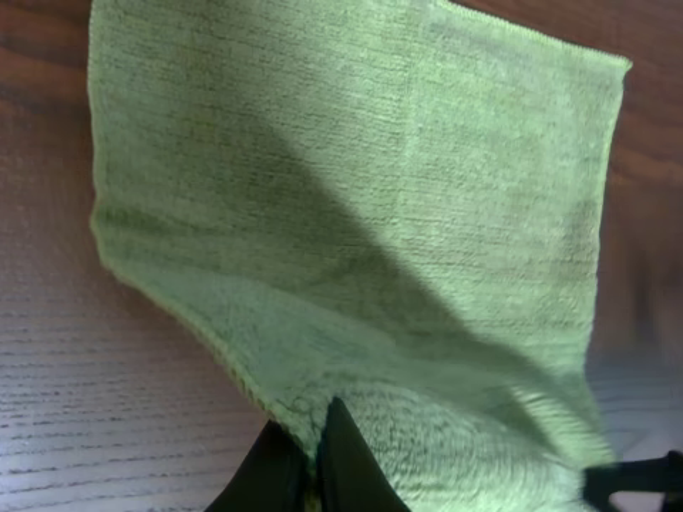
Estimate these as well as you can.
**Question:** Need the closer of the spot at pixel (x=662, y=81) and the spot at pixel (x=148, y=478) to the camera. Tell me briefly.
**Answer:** Looks like the spot at pixel (x=148, y=478).

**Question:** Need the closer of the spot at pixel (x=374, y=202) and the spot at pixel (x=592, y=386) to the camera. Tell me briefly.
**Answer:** Looks like the spot at pixel (x=374, y=202).

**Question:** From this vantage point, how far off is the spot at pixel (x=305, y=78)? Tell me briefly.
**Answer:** 18.7 cm.

